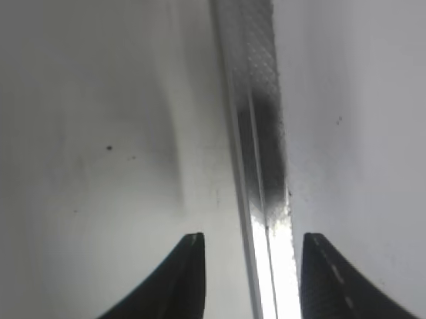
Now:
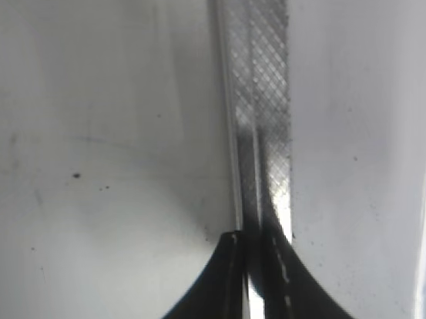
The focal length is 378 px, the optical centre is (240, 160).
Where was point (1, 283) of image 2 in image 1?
[59, 241]
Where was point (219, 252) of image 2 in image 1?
on the gripper
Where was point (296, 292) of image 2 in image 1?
on the gripper
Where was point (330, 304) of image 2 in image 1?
on the gripper
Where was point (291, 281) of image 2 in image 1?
on the gripper
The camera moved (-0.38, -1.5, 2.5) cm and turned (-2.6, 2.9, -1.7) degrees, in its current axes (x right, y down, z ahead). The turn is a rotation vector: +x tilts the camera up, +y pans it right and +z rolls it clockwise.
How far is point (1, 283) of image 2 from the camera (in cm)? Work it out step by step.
Match in image 1: (59, 241)
Lens distortion: small
Without the rotation = (59, 241) rotated by (2.6, -2.9, 1.7) degrees = (34, 219)
Disparity in y = 219 - 283 = -64 px
Pixels from centre = 219 - 160 = 59 px
Depth = (focal length * move down - pixels from centre * move ahead) / disparity = (378 * (-1.5) - 59 * 2.5) / (-64) = (-567 - 147.5) / (-64) = -714.5 / (-64) = 11.2 cm
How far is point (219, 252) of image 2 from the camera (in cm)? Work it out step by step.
Match in image 1: it moves with the camera, so can't triangulate
Estimated depth: about 10.2 cm
